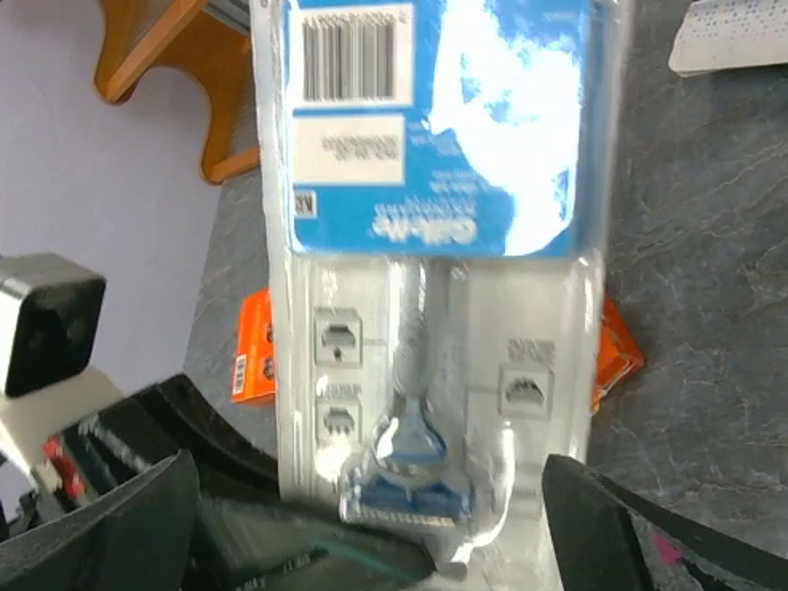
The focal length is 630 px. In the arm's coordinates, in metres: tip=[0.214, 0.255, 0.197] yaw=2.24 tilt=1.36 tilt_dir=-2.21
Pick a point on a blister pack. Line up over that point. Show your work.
Blister pack: at (438, 131)
Where the gripper would land: (707, 535)
Error right in the image ~ 0.026 m, ignoring height (the point only appears left of the landing spot because of the viewpoint)
Error up in the image ~ 0.085 m
Image right, in the arm's axes = (cos(yaw), sin(yaw)) = (cos(2.24), sin(2.24)) = (-0.620, 0.784)
Image up, in the arm's axes = (-sin(yaw), cos(yaw)) = (-0.784, -0.620)
Move = error right * image right + error up * image up = 0.026 * (-0.620, 0.784) + 0.085 * (-0.784, -0.620) = (-0.083, -0.032) m
Target = tip + move = (0.214, 0.255) + (-0.083, -0.032) = (0.131, 0.223) m
Distance to move = sqrt((-0.083)**2 + (-0.032)**2) = 0.089 m
Already lined up (within 0.02 m)? 0.089 >= 0.02, so no
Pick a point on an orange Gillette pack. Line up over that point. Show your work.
Orange Gillette pack: at (254, 355)
Where the gripper would land: (707, 535)
Error right in the image ~ -0.332 m
Error up in the image ~ 0.186 m
Image right, in the arm's axes = (cos(yaw), sin(yaw)) = (cos(2.24), sin(2.24)) = (-0.620, 0.784)
Image up, in the arm's axes = (-sin(yaw), cos(yaw)) = (-0.784, -0.620)
Move = error right * image right + error up * image up = -0.332 * (-0.620, 0.784) + 0.186 * (-0.784, -0.620) = (0.060, -0.376) m
Target = tip + move = (0.214, 0.255) + (0.060, -0.376) = (0.274, -0.121) m
Distance to move = sqrt(0.060**2 + (-0.376)**2) = 0.381 m
Already lined up (within 0.02 m)? 0.381 >= 0.02, so no
